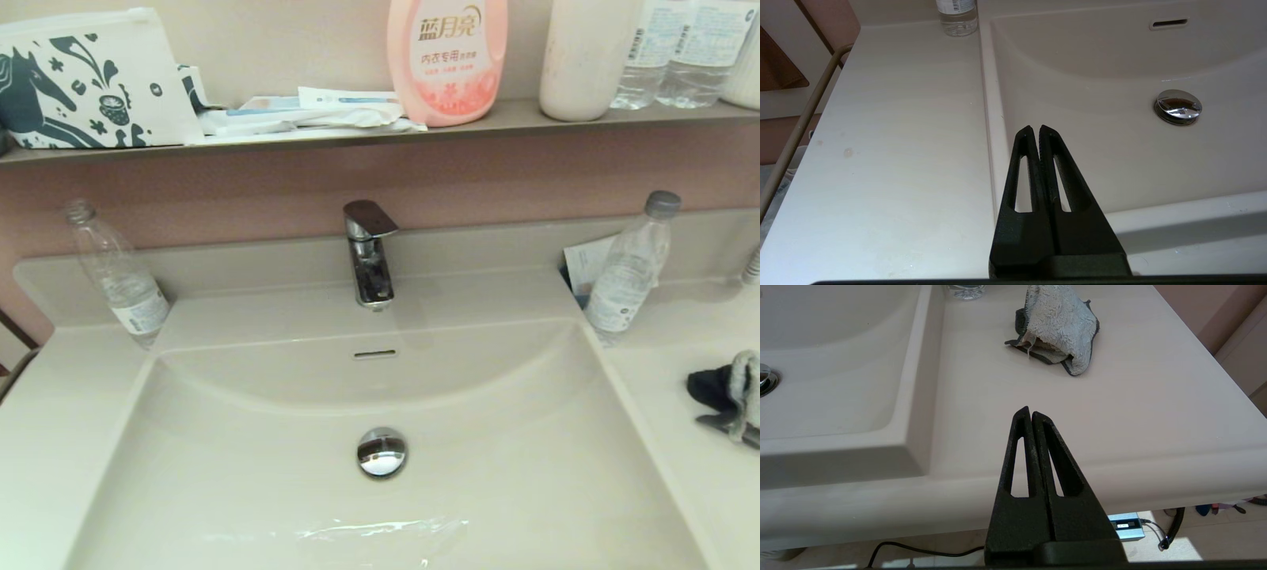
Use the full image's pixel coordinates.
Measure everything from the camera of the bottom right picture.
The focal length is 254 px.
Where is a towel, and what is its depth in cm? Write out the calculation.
Pixel: (1057, 328)
Opposite edges: (1022, 308), (1093, 340)
Apparent size = sqrt((1093 - 1022)^2 + (340 - 308)^2) = 78 px
True size ≈ 9.5 cm
Distance from the camera = focal length * true size / apparent size = 254 * 9.5 / 78 = 30.9 cm
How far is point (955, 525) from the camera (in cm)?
24.2
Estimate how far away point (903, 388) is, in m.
0.23
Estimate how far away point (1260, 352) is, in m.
0.58
